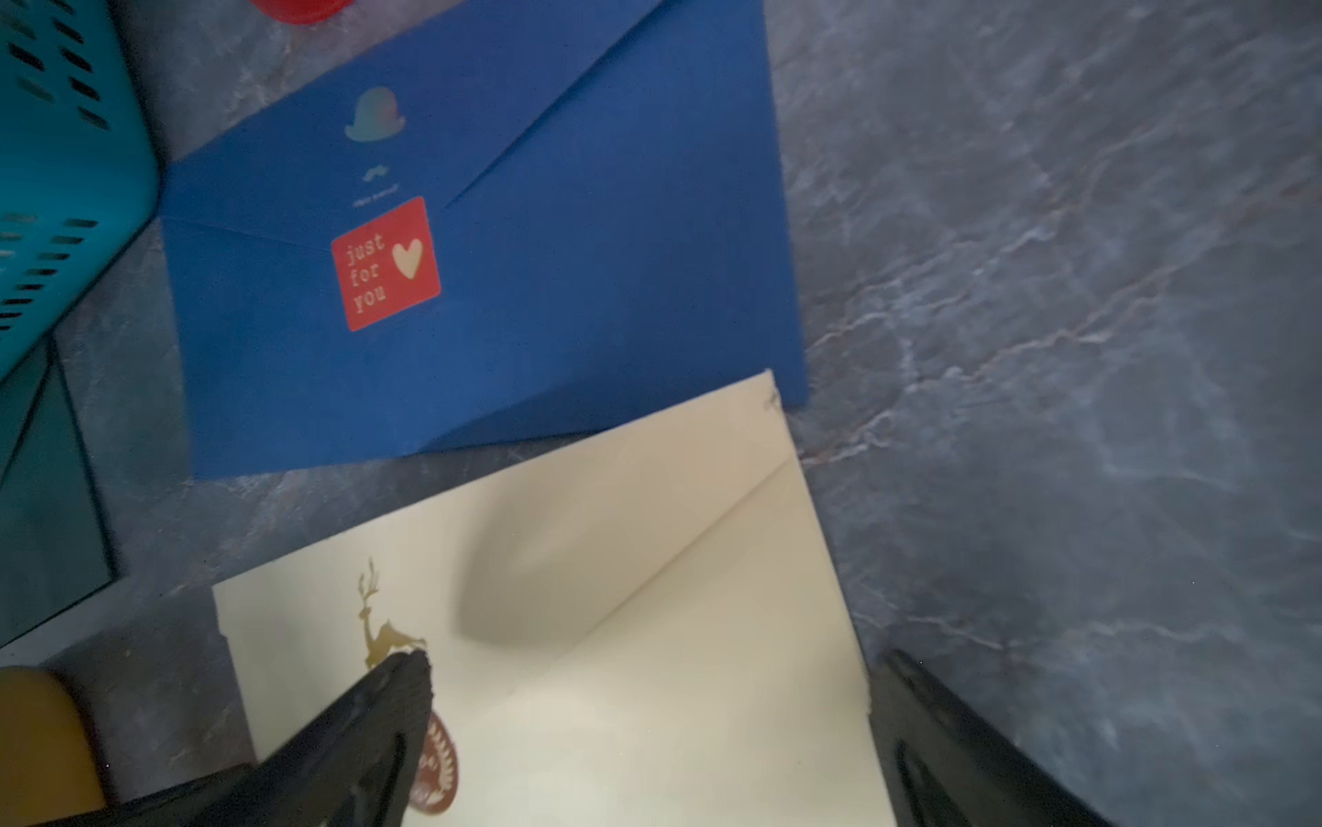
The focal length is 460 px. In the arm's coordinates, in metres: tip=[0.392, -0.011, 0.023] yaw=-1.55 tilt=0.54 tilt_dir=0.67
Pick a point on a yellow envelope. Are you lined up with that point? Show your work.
Yellow envelope: at (613, 590)
Where the gripper would land: (677, 632)
Offset right in the image ~ -0.017 m
Offset up in the image ~ 0.007 m
Image right, in the arm's axes = (cos(yaw), sin(yaw)) = (cos(-1.55), sin(-1.55)) = (0.021, -1.000)
Image up, in the arm's axes = (-sin(yaw), cos(yaw)) = (1.000, 0.021)
Move = offset right * image right + offset up * image up = -0.017 * (0.021, -1.000) + 0.007 * (1.000, 0.021) = (0.007, 0.017) m
New position = tip + move = (0.392, -0.011) + (0.007, 0.017) = (0.399, 0.006) m
Length of the move = sqrt(0.007**2 + 0.017**2) = 0.018 m
Lined up (within 0.02 m)? 0.018 < 0.02, so yes
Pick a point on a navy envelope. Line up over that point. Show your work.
Navy envelope: at (580, 130)
Where the gripper would land: (677, 632)
Offset right in the image ~ -0.025 m
Offset up in the image ~ 0.114 m
Image right, in the arm's axes = (cos(yaw), sin(yaw)) = (cos(-1.55), sin(-1.55)) = (0.021, -1.000)
Image up, in the arm's axes = (-sin(yaw), cos(yaw)) = (1.000, 0.021)
Move = offset right * image right + offset up * image up = -0.025 * (0.021, -1.000) + 0.114 * (1.000, 0.021) = (0.113, 0.027) m
New position = tip + move = (0.392, -0.011) + (0.113, 0.027) = (0.505, 0.016) m
Length of the move = sqrt(0.113**2 + 0.027**2) = 0.116 m
Lined up before moving (within 0.02 m)? 0.116 >= 0.02, so no
